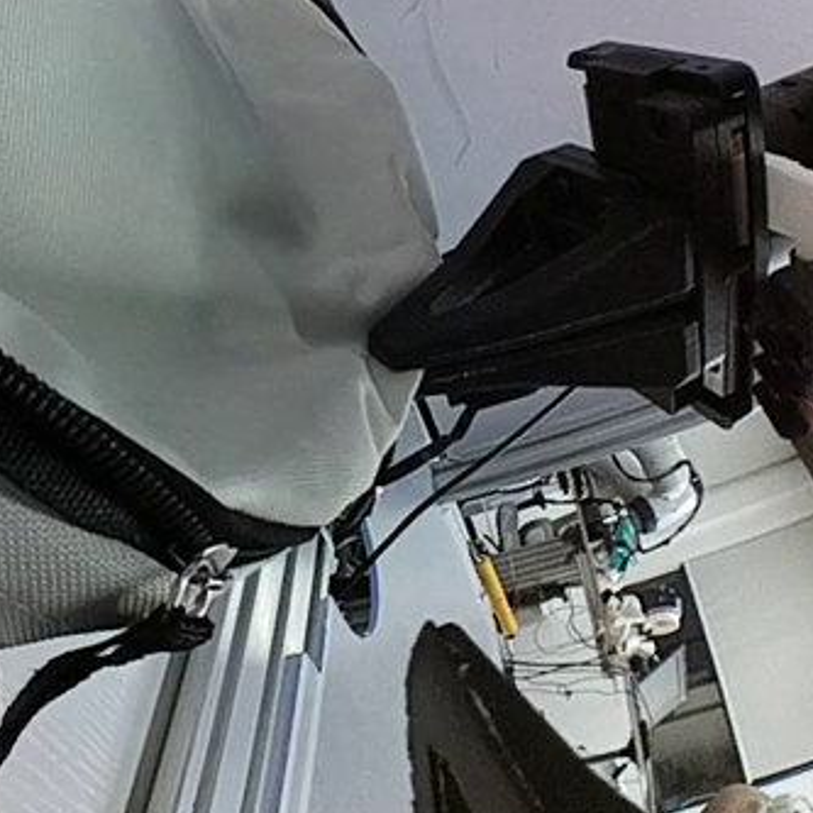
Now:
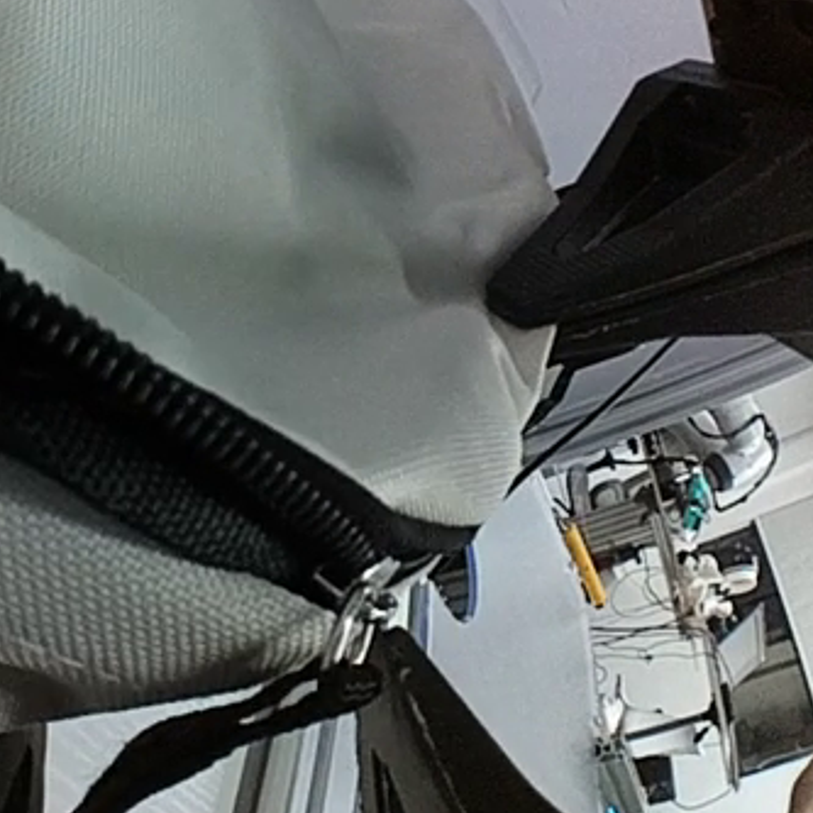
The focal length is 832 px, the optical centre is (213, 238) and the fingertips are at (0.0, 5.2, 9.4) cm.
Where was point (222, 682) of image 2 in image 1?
[101, 618]
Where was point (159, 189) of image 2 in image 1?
[87, 252]
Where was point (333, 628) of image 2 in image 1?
[174, 584]
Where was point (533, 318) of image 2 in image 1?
[403, 362]
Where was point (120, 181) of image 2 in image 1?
[57, 246]
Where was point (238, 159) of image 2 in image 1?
[152, 227]
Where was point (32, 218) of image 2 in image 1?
out of view
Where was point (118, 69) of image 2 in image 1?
[61, 155]
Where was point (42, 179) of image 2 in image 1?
out of view
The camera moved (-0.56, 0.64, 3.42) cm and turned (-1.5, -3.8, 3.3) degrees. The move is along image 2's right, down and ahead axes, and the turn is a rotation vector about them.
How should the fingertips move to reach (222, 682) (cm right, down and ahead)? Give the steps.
Match in image 1: (101, 618)
Lens distortion: significant, but it mostly cancels in the depth
With the camera's turn undone = (101, 618) rotated by (1.5, 3.8, -3.3) degrees = (179, 594)
Shift in y = 594 − 682 = -88 px
Pixels from centre = 594 − 238 = 356 px
Depth = (focal length × move down − pixels from centre × move ahead) ÷ shift = (832 × 0.64 − 356 × 3.42) ÷ (-88) = (532.48 − 1217.52) ÷ (-88) = -685.04 ÷ (-88) = 7.8 cm
Right of the camera ≈ 0.1 cm
Down from the camera ≈ 4.6 cm
Offset = (right, down, depth) − fingertips = (0.1, 4.6, 7.8) − (0.0, 5.2, 9.4) = (0.1, -0.6, -1.6) cm
Would the fingertips close on that exact spot? maybe
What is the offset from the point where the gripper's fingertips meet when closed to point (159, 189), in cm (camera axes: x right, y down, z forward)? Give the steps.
Match in image 1: (87, 252)
Lens distortion: small
With the camera's turn undone = (87, 252) rotated by (1.5, 3.8, -3.3) degrees = (143, 236)
Shift in y = 236 − 189 = 47 px
Pixels from centre = 236 − 238 = -2 px
Depth = (focal length × move down − pixels from centre × move ahead) ÷ shift = (832 × 0.64 − (-2) × 3.42) ÷ 47 = (532.48 − (-6.84)) ÷ 47 = 539.32 ÷ 47 = 11.5 cm
Right of the camera = (x − centre x) × depth ÷ focal length = (159 − 213) × 11.5 ÷ 832 = -0.7 cm
Down from the camera = (y − centre y) × depth ÷ focal length = (189 − 238) × 11.5 ÷ 832 = -0.7 cm
Offset = (right, down, depth) − fingertips = (-0.7, -0.7, 11.5) − (0.0, 5.2, 9.4) = (-0.7, -5.9, 2.1) cm
Would the fingertips close on that exact spot? no
